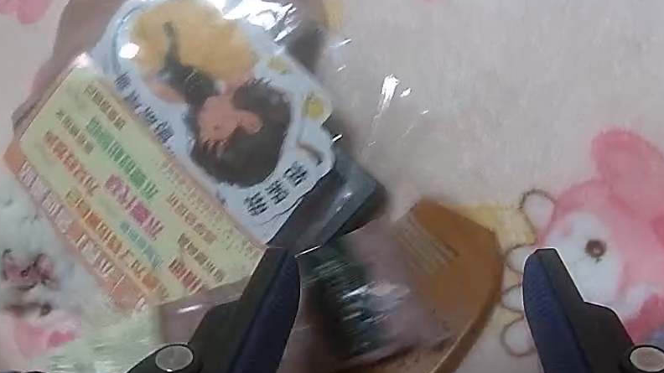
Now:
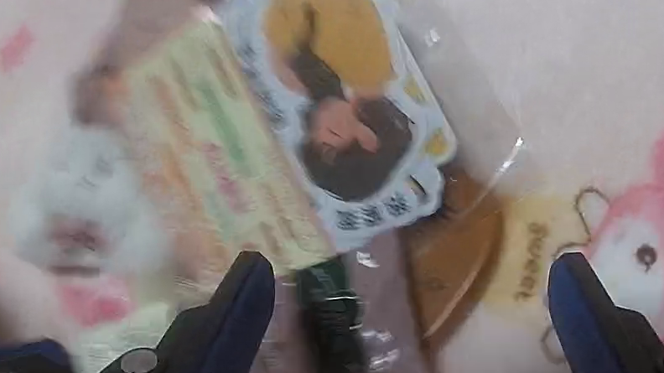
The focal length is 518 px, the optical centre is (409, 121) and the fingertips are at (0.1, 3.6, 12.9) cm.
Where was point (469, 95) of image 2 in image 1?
[410, 110]
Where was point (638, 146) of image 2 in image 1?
[578, 143]
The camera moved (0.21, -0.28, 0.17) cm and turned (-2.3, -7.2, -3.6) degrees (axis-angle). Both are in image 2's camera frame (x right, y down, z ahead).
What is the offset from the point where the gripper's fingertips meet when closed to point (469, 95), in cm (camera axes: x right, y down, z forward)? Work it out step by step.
Same point in image 1: (410, 110)
Lens distortion: small
Corrected for the turn = (410, 110) rotated by (2.3, 7.2, 3.6) degrees = (477, 91)
Parallax in x = 477 − 469 = 8 px, too small to triangulate
Estimated depth ≈ 16.5 cm
Right of the camera = (x − centre x) × depth / focal length = (469 − 409) × 16.5 / 518 = 1.9 cm
Down from the camera = (y − centre y) × depth / focal length = (95 − 121) × 16.5 / 518 = -0.8 cm
From the fingertips = (right, down, depth) − fingertips = (1.9, -0.8, 16.5) − (0.1, 3.6, 12.9) = (1.8, -4.4, 3.6) cm
Would closing now pinch that exact spot? no
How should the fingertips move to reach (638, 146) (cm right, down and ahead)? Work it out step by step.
Same point in image 1: (578, 143)
Lens distortion: too large to triangulate
Estimated depth ≈ 14.6 cm
Right of the camera ≈ 6.9 cm
Down from the camera ≈ 0.7 cm
From the fingertips = (right, down, depth) − fingertips = (6.9, 0.7, 14.6) − (0.1, 3.6, 12.9) = (6.8, -2.9, 1.7) cm
Would closing now pinch that exact spot? no
